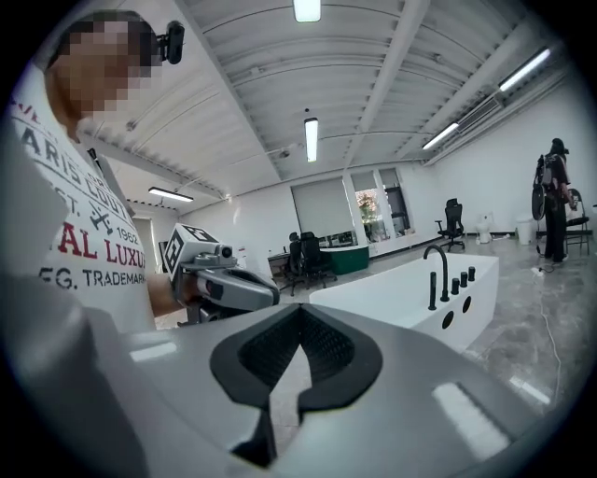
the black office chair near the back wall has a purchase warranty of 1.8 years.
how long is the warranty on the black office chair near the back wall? its warranty is 1.8 years.
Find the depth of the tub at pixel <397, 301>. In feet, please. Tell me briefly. It's roughly 3.6 feet from the lens.
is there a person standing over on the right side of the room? yes, someone in dark clothes is standing over there.
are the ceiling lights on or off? switched on
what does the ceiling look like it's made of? it looks like it's made of corrugated metal panels painted white.
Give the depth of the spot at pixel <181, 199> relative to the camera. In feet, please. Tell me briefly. Estimated at 8.8 feet.
